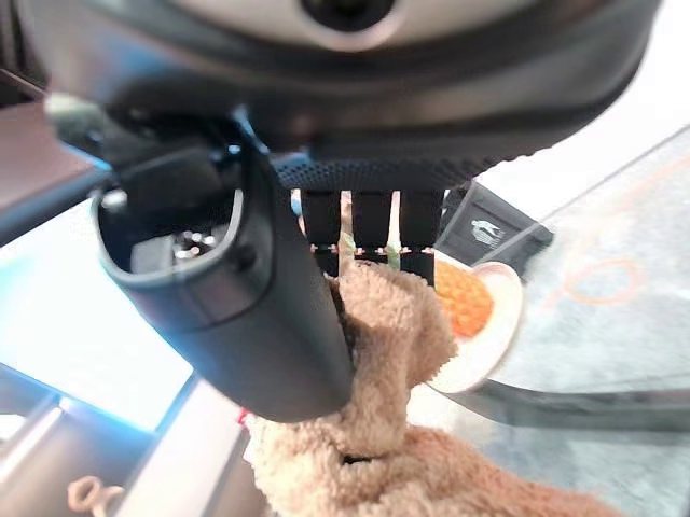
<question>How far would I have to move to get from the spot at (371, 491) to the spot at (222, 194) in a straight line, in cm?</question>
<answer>Roughly 8.7 cm.</answer>
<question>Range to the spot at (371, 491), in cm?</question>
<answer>Roughly 9.1 cm.</answer>
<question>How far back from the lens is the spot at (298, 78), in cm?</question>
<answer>Roughly 4.9 cm.</answer>
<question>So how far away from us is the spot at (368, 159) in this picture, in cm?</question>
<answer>Roughly 6.3 cm.</answer>
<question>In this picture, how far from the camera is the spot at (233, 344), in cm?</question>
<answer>Roughly 6.4 cm.</answer>
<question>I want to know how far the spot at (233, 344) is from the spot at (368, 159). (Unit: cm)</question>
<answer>Roughly 4.5 cm.</answer>
